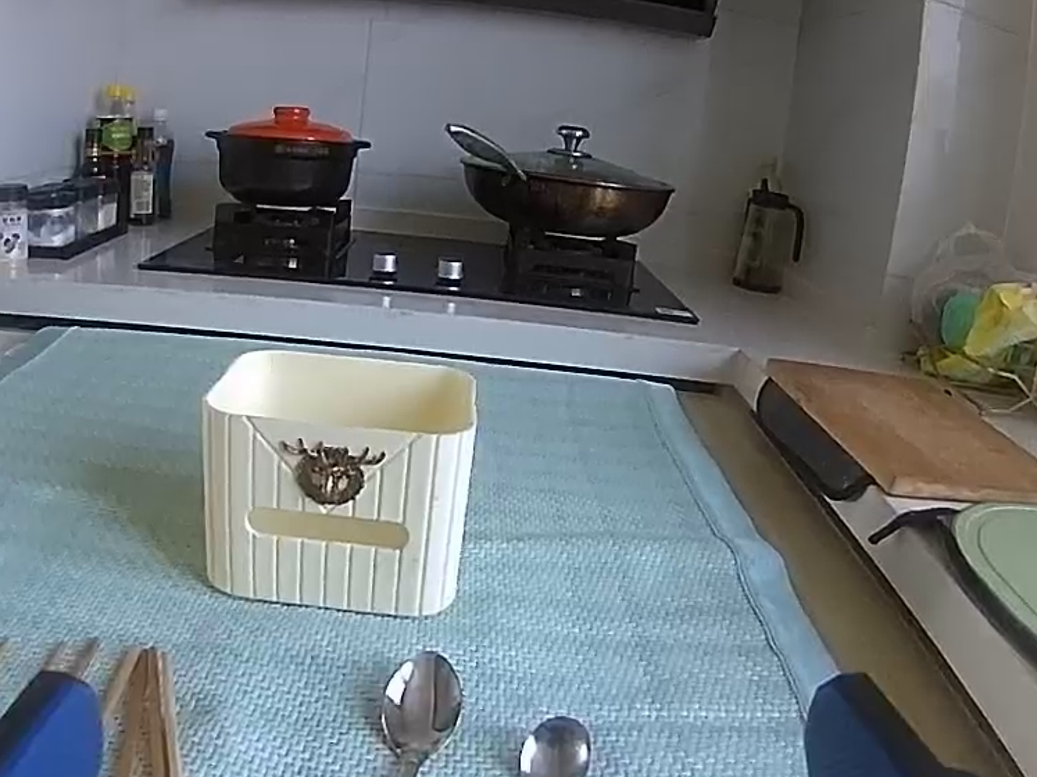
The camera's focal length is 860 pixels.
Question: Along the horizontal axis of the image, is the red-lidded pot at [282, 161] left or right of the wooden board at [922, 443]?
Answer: Left.

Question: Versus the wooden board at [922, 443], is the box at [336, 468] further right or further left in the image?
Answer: Left.

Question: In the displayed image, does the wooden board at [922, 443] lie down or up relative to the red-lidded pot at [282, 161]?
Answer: Down.

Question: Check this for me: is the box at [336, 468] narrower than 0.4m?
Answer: Yes.

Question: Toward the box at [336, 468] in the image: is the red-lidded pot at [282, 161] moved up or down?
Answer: Down.

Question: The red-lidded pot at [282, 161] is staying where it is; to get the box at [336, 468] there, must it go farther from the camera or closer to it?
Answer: Farther.

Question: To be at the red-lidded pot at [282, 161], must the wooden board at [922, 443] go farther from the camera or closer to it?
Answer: Farther.

